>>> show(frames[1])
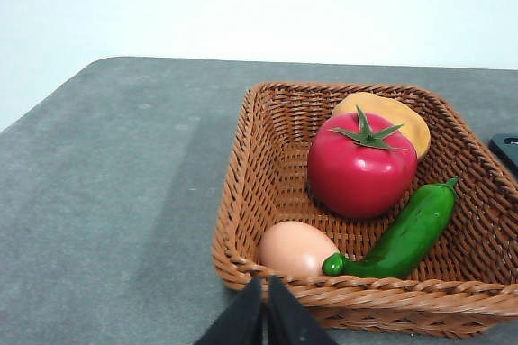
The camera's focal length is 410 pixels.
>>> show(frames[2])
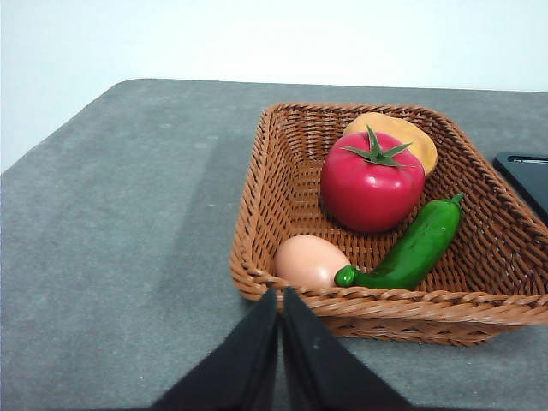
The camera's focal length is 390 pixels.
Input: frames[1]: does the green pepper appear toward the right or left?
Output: Right.
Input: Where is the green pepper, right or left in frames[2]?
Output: Right.
